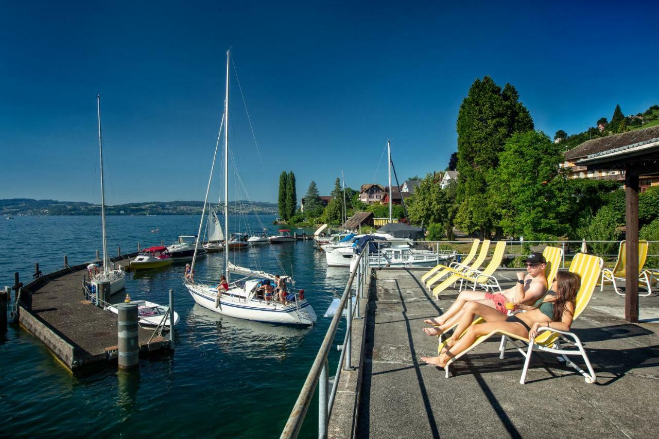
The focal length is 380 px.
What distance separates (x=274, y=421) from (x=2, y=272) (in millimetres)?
39767

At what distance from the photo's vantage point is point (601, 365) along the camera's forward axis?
451 centimetres

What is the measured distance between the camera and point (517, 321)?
14.8 ft

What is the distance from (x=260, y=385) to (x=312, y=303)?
1182 centimetres

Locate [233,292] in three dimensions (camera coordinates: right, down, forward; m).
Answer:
(-4.88, 3.69, 19.33)

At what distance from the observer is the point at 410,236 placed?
34.8 m

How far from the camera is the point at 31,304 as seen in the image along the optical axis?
19.7 meters

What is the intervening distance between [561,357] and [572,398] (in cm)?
94

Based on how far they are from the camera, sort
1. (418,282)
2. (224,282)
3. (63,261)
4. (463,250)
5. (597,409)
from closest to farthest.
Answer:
1. (597,409)
2. (418,282)
3. (224,282)
4. (463,250)
5. (63,261)

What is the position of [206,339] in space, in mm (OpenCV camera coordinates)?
(-5352, 5207, 16500)

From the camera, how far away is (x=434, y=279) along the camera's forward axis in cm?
885

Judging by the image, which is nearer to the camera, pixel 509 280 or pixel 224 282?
pixel 509 280

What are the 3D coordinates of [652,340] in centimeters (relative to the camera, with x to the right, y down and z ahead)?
(452, 170, 533)

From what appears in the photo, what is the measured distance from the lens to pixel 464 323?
413 centimetres

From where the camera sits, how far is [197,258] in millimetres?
47219

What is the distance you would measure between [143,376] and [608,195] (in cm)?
3949

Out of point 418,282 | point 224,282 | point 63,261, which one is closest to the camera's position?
point 418,282

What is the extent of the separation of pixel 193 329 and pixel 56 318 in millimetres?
5891

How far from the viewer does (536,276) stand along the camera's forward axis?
5.09 metres

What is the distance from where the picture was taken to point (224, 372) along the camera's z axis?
13.0 m

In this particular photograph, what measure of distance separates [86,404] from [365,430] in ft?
36.4

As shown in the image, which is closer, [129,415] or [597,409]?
[597,409]

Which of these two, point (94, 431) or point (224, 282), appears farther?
point (224, 282)
